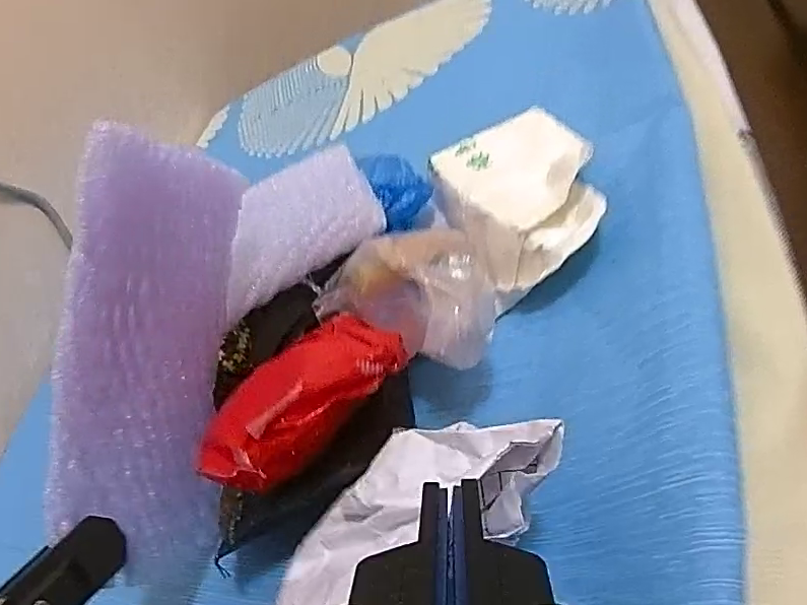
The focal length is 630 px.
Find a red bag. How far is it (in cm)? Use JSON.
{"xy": [286, 411], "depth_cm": 18.0}
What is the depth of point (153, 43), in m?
0.547
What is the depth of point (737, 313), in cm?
17.4
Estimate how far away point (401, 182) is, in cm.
26.8
